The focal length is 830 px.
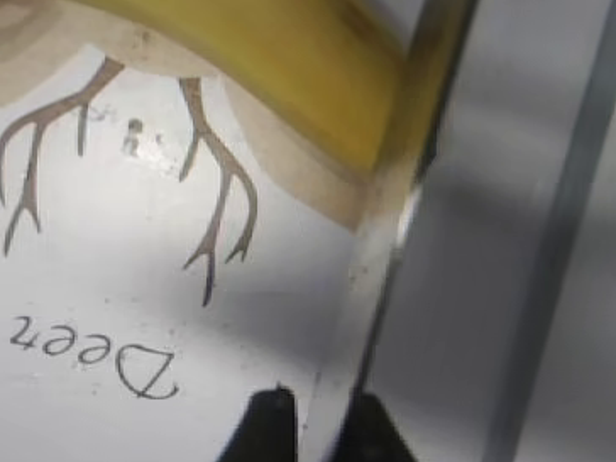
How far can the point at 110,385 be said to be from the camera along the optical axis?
22.2cm

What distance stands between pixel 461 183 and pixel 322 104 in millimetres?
48

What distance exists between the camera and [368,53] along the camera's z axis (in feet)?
0.606

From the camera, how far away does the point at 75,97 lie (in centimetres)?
21.2

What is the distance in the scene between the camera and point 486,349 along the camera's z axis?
222 mm

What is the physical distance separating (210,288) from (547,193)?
91 millimetres

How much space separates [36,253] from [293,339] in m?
0.071

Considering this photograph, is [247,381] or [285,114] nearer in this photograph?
[285,114]

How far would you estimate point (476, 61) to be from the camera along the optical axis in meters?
0.211

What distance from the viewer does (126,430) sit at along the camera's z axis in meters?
0.223

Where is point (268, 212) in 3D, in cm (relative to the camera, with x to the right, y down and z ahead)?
(-1.0, -0.5, 21.5)

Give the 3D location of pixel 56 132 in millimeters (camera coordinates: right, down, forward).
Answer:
(-64, -25, 213)

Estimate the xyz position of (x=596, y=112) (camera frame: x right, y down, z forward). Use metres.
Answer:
(0.073, -0.030, 0.213)

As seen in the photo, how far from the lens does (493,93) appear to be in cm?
21.2

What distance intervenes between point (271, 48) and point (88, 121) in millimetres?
57

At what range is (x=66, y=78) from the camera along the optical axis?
21.1 cm

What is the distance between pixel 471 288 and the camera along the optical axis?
219 mm

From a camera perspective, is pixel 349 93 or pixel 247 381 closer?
pixel 349 93

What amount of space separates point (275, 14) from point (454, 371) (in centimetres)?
10.5

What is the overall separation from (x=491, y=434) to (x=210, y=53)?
0.409 ft
